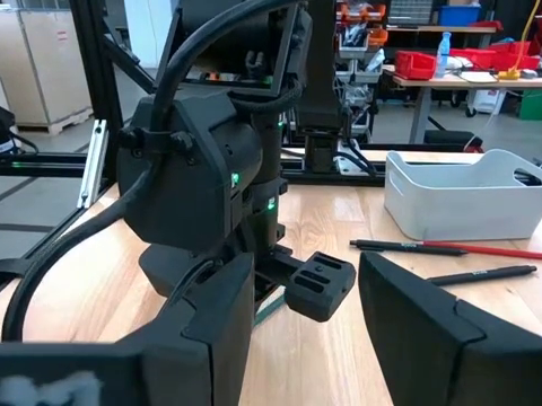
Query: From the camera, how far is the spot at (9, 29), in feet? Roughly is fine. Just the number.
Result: 10
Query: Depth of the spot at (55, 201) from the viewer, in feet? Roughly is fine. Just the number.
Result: 8
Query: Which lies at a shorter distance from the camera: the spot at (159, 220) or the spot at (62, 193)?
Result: spot at (159, 220)
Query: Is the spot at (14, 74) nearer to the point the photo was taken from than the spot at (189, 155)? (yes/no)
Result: No.
